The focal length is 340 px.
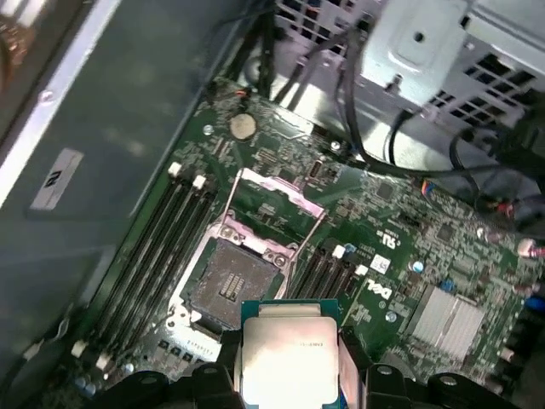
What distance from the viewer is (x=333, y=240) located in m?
0.259

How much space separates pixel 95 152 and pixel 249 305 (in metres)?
0.109

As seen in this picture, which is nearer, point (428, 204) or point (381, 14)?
point (381, 14)

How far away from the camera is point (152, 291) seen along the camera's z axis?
25.9 cm

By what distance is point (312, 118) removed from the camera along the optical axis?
283 mm

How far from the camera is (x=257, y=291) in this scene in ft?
0.843

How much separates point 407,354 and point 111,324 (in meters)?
0.230

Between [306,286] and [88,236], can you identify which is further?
[306,286]

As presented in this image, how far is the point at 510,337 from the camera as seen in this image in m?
0.264

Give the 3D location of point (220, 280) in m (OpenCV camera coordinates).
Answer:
(-0.038, 0.055, 0.258)

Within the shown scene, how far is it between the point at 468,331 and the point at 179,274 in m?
0.224

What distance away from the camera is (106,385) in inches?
10.01

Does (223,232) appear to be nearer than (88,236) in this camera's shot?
No

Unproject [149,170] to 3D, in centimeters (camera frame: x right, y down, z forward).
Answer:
(-9.0, -2.7, 24.9)

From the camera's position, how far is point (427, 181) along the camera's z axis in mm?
251

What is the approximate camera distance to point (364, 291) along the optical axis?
26.4cm

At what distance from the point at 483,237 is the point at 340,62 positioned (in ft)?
0.606
